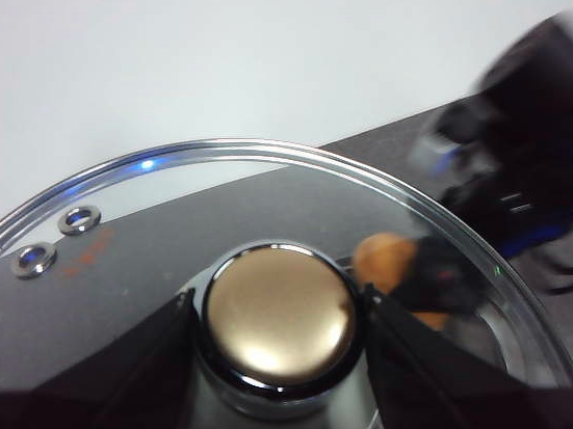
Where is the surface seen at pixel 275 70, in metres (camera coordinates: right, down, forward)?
(-0.020, -0.250, 0.812)

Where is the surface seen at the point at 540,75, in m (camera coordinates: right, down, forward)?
(0.136, -0.075, 0.256)

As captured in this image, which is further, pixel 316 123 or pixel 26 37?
pixel 316 123

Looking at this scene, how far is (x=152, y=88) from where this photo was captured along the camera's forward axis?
736mm

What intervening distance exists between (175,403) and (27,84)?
0.68 metres

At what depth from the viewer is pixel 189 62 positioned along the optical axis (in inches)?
29.07

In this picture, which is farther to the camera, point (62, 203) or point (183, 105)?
point (183, 105)

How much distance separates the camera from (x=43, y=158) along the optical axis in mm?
722

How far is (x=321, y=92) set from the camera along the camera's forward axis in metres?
0.88

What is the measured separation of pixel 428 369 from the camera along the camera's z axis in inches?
3.39

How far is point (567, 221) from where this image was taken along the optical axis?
29.6 centimetres

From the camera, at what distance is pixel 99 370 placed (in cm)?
8.6

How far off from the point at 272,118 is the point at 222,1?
0.23 meters

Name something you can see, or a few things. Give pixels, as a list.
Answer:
- glass lid (135, 216)
- potato (387, 258)

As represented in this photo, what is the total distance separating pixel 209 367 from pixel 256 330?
0.043 ft

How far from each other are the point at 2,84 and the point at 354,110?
23.64 inches

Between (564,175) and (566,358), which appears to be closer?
(566,358)

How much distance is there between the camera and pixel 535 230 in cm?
30.5
